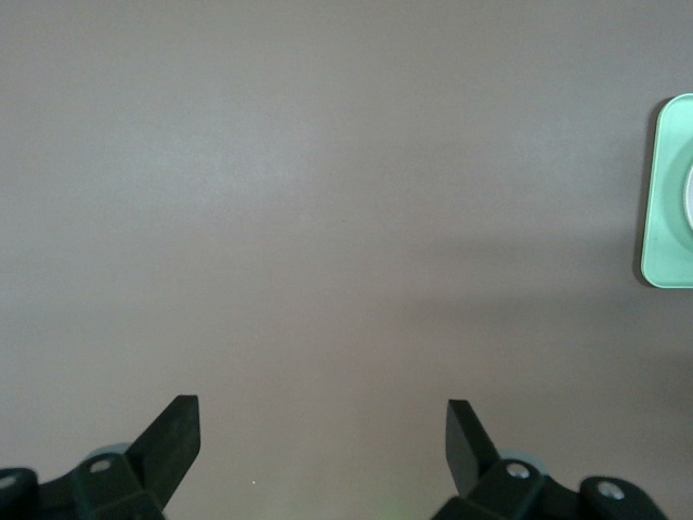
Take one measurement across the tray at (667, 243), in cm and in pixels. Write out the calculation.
Real span ≈ 25.5 cm
Edges: (667, 103), (667, 287)
Span in pixels = 287 - 103 = 184 px
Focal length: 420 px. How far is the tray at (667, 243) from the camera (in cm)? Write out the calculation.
Depth = focal length * real span / span in pixels = 420 * 25.5 / 184 = 58.2 cm
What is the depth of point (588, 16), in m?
0.555
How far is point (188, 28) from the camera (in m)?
0.570
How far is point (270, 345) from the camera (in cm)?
63.5
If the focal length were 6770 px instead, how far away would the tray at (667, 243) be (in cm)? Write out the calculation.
Depth = focal length * real span / span in pixels = 6770 * 25.5 / 184 = 938.2 cm
